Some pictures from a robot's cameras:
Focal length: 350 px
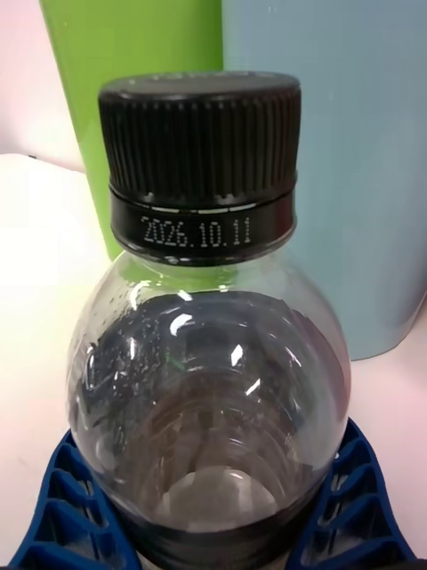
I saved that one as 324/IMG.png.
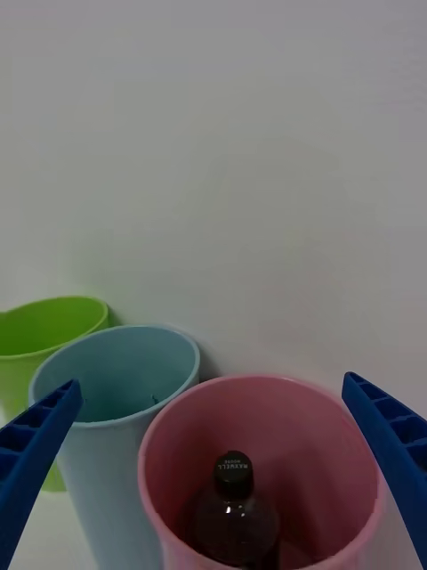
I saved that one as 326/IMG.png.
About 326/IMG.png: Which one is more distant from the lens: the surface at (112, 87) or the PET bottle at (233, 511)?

surface at (112, 87)

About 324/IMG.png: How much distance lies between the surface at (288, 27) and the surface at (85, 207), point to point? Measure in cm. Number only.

37.6

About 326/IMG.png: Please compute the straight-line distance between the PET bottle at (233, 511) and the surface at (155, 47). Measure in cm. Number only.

37.8

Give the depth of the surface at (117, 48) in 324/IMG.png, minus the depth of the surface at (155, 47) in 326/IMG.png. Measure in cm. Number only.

-8.7

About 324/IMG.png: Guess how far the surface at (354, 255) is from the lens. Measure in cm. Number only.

18.7

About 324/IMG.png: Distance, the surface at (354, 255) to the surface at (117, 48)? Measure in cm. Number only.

18.8

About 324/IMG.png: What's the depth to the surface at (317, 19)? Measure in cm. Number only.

13.2

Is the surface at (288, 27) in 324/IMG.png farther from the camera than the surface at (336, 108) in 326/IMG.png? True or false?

False.

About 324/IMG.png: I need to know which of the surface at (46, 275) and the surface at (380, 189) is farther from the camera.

surface at (46, 275)

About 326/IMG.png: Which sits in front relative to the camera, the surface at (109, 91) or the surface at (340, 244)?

surface at (340, 244)

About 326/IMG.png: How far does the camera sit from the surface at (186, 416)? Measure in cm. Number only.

30.2

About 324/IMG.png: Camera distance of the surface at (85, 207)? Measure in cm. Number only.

46.0

